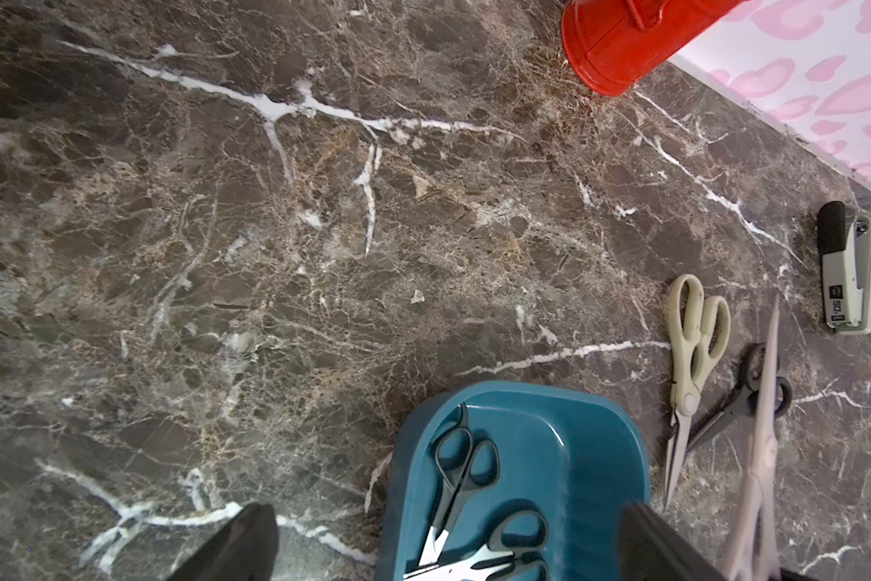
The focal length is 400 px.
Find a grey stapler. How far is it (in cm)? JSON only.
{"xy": [846, 225], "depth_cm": 48.6}
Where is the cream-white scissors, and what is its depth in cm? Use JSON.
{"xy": [703, 319], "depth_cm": 38.7}
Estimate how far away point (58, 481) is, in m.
0.188
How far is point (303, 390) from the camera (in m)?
0.236
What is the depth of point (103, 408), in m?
0.198
